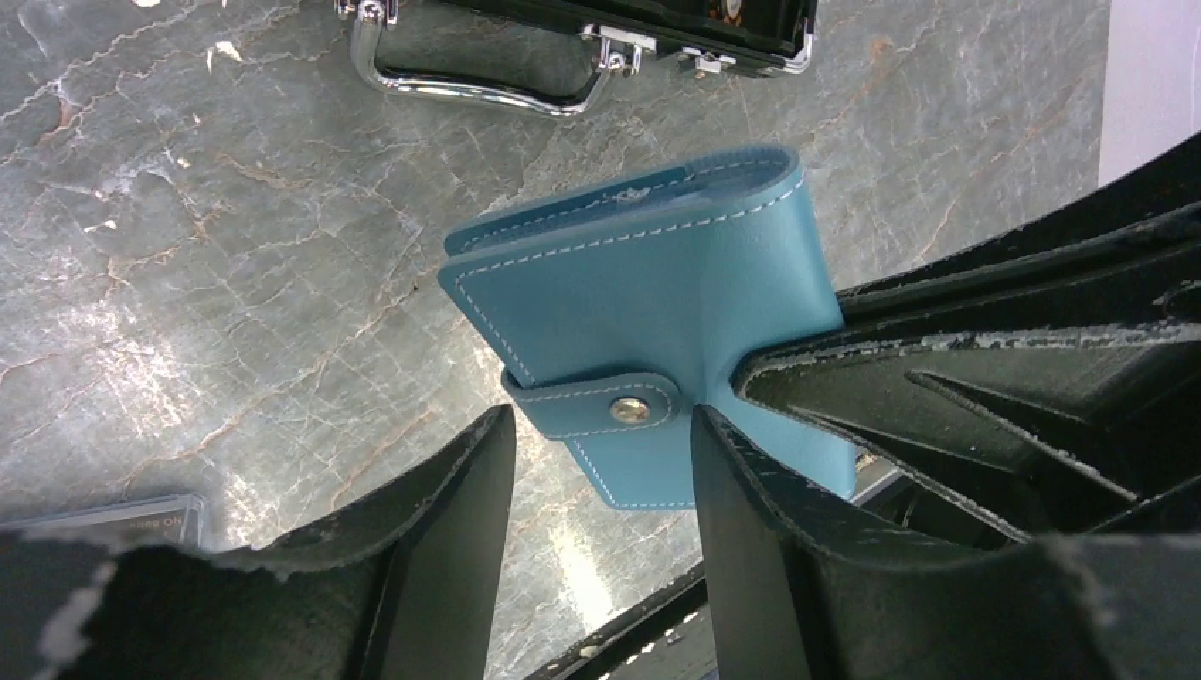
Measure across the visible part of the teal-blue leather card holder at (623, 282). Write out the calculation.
Actual size ~ 7.8 cm
Opposite edges: (511, 395), (839, 309)
Size in pixels = sqrt((839 - 511)**2 + (395 - 309)**2) = 339 px
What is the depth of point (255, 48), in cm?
21.5
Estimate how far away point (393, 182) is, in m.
0.248
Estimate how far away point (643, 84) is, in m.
0.290
